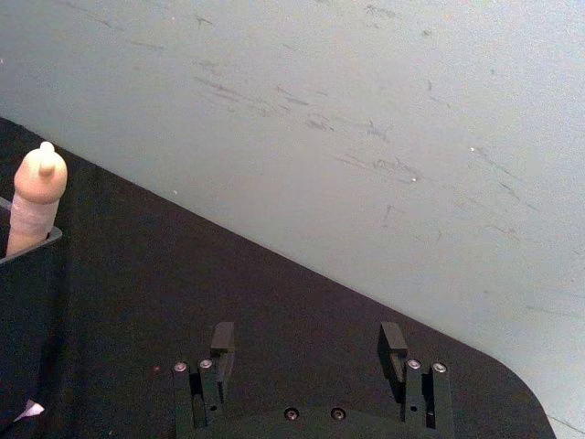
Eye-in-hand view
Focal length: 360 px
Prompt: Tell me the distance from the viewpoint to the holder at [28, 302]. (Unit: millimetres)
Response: 164 millimetres

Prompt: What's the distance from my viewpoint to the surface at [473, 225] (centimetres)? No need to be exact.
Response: 39 centimetres

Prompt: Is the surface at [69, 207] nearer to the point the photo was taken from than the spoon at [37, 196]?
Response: nope

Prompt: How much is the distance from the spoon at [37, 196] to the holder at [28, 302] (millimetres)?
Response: 58 millimetres

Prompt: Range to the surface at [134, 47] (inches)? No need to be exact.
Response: 16 inches

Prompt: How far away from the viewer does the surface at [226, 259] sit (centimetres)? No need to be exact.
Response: 40 centimetres

